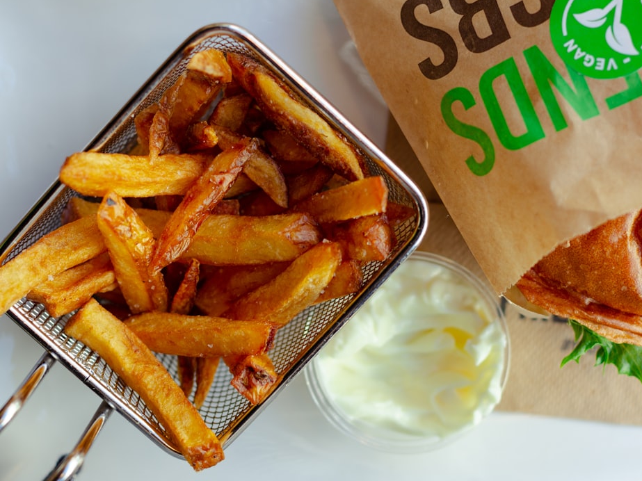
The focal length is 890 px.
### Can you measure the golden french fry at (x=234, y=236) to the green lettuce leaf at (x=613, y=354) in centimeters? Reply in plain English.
I get 15.3 cm.

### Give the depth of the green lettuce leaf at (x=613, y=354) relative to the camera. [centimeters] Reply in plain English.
It's 33.7 cm away.

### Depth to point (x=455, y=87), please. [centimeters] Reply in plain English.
Approximately 29.2 cm.

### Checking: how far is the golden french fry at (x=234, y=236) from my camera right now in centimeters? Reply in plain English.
About 28.0 cm.

